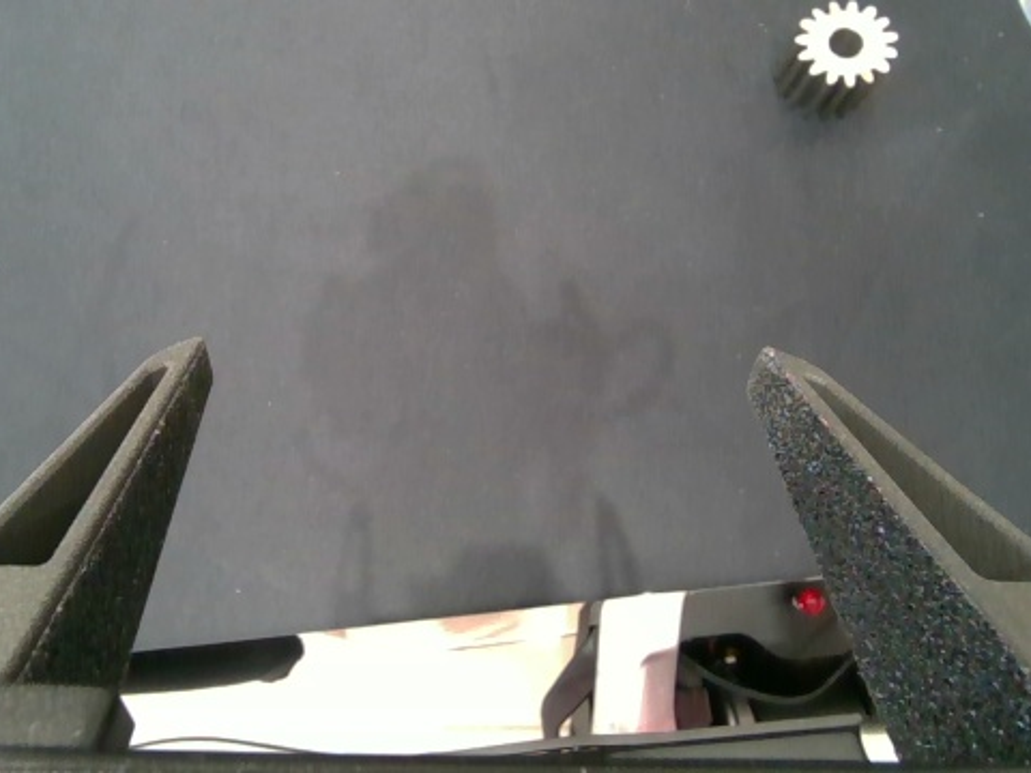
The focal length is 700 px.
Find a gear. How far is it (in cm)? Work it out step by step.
Location: (832, 71)
Endpoints: (796, 38), (877, 77)
Apparent span = sqrt((877 - 796)^2 + (77 - 38)^2) = 90 px
Actual span: about 3.9 cm
Distance from the camera = focal length * actual span / apparent span = 700 * 3.9 / 90 = 30.3 cm
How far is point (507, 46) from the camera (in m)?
0.35
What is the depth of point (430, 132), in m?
0.34
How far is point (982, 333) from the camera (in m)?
0.30
